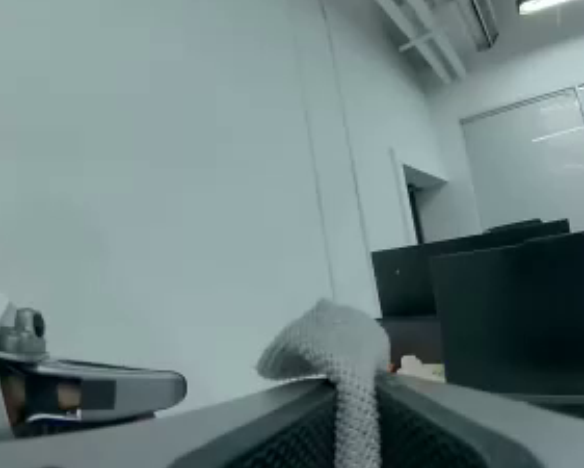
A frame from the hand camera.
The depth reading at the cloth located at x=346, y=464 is eight centimetres.
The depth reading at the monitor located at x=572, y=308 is forty-two centimetres.
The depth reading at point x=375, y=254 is one hundred two centimetres.
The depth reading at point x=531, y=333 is forty-eight centimetres.
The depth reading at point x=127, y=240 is seventy-five centimetres.
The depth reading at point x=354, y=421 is nine centimetres.
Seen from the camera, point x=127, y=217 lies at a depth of seventy-six centimetres.
